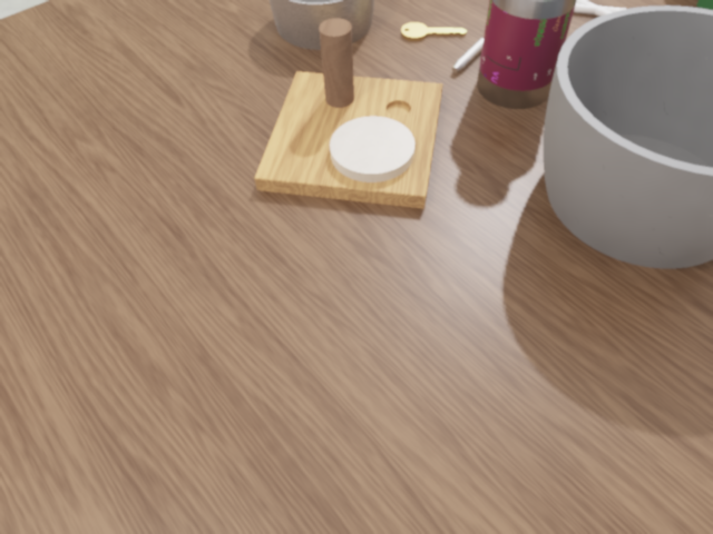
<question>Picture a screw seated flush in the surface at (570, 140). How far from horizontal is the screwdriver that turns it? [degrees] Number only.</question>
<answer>2</answer>
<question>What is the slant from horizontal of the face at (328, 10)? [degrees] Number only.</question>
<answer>89</answer>
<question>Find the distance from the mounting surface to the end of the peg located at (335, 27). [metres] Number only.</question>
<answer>0.052</answer>
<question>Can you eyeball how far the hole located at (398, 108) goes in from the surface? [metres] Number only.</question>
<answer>0.004</answer>
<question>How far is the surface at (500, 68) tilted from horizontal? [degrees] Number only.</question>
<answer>90</answer>
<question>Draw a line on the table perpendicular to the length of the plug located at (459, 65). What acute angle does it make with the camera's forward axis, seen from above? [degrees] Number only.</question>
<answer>53</answer>
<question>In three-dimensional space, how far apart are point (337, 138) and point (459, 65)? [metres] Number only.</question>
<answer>0.124</answer>
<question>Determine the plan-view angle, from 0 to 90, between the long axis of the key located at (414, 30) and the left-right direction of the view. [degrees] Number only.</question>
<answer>13</answer>
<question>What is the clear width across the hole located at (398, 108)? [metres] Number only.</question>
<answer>0.016</answer>
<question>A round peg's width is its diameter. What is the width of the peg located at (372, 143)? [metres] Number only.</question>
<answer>0.052</answer>
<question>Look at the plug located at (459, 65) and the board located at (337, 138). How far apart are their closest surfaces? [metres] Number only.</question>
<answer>0.026</answer>
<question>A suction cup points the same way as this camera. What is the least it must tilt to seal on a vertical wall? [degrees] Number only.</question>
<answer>53</answer>
